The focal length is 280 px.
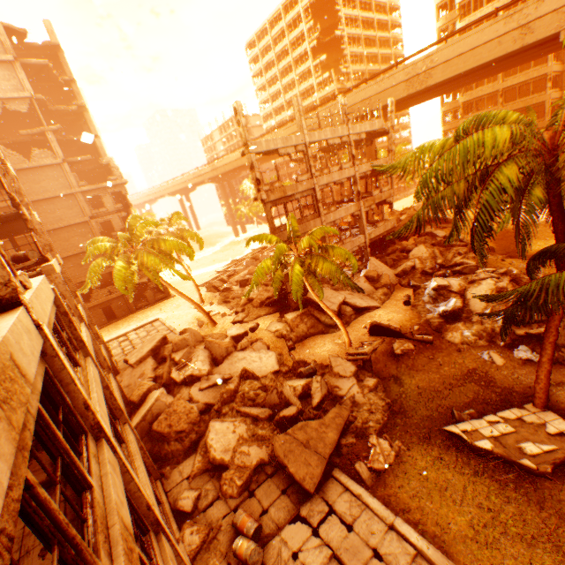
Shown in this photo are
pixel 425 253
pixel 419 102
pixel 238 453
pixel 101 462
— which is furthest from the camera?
pixel 419 102

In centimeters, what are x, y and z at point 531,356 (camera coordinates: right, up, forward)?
(1195, -355, 1359)

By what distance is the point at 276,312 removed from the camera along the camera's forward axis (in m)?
24.9

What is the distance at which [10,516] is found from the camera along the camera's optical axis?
2.14 m

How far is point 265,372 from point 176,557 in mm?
9932

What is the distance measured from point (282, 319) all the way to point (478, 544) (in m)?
17.2

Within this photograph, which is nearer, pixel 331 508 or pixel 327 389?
pixel 331 508

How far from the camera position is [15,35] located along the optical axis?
2838cm

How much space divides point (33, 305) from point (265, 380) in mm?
12163

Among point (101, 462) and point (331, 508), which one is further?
point (331, 508)

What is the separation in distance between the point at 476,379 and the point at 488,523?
6826 millimetres

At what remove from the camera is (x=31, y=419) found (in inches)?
129

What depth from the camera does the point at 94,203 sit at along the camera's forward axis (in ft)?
133

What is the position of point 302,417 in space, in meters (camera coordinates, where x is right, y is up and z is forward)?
(0.89, -6.01, 12.61)

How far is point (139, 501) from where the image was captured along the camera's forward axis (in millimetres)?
6332

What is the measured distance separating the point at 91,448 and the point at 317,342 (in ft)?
52.4

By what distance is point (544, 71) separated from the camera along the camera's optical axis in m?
34.6

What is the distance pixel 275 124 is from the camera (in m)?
69.6

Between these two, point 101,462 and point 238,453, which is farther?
point 238,453

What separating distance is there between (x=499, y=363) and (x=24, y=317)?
17.8 metres

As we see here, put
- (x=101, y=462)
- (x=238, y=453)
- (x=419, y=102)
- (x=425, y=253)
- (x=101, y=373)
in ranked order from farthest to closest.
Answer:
(x=419, y=102), (x=425, y=253), (x=238, y=453), (x=101, y=373), (x=101, y=462)

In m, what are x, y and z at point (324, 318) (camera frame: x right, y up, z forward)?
(3.03, -2.58, 20.39)

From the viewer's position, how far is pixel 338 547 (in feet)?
27.3
